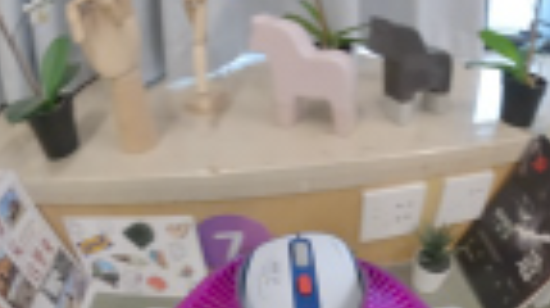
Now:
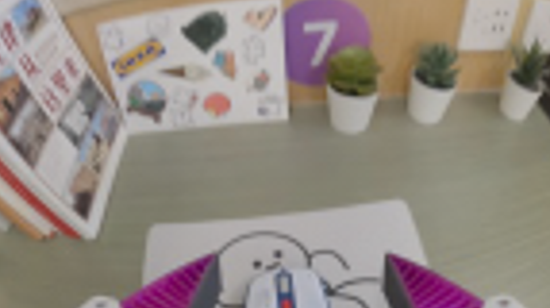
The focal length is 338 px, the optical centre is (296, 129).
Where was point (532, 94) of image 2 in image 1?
[439, 274]
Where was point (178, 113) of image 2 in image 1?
[129, 285]
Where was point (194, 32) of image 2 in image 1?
[131, 234]
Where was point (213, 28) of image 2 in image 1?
[145, 234]
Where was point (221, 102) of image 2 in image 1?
[159, 282]
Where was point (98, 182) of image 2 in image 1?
out of view
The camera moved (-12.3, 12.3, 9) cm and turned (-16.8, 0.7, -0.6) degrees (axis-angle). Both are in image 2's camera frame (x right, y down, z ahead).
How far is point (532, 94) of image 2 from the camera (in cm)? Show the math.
Match in image 1: (439, 274)
Lens distortion: too large to triangulate
Depth by eye: about 36.6 cm
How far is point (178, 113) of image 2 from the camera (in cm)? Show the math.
Match in image 1: (129, 285)
Lens distortion: too large to triangulate
Depth by eye: about 39.7 cm
